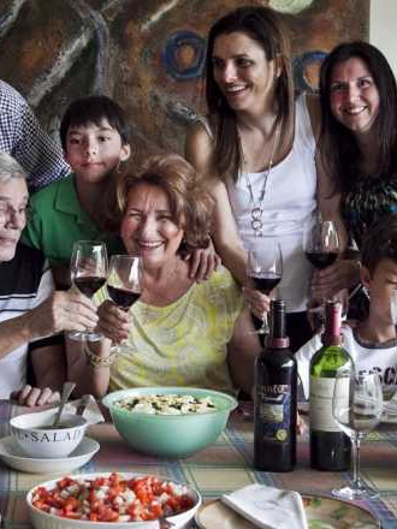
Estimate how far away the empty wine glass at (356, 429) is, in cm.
148.2
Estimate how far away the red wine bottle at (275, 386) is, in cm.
163.1
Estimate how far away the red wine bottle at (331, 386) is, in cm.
163.2
